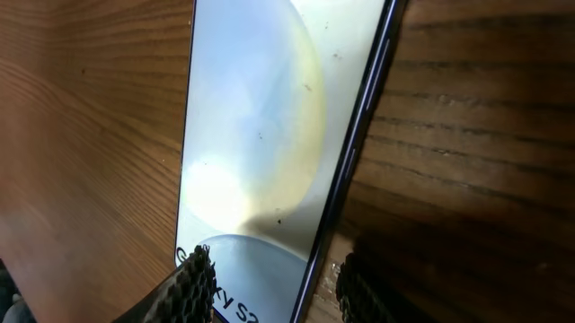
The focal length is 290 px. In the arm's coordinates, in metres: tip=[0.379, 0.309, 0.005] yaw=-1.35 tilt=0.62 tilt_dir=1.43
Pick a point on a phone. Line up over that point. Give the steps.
Phone: pixel (290, 56)
Going straight down, the gripper lands at: (298, 254)
Offset right in the picture ≈ -0.005 m
Offset up in the picture ≈ 0.066 m
Picture right, in the arm's axes = (cos(yaw), sin(yaw)) = (cos(-1.35), sin(-1.35)) = (0.219, -0.976)
Picture up, in the arm's axes = (-sin(yaw), cos(yaw)) = (0.976, 0.219)
Move = offset right × picture right + offset up × picture up = -0.005 × (0.219, -0.976) + 0.066 × (0.976, 0.219) = (0.063, 0.019) m
Target = tip + move = (0.379, 0.309) + (0.063, 0.019) = (0.442, 0.328) m
Distance to move = √(0.063² + 0.019²) = 0.066 m
Lined up to begin with (within 0.02 m)? 0.066 ≥ 0.02, so no
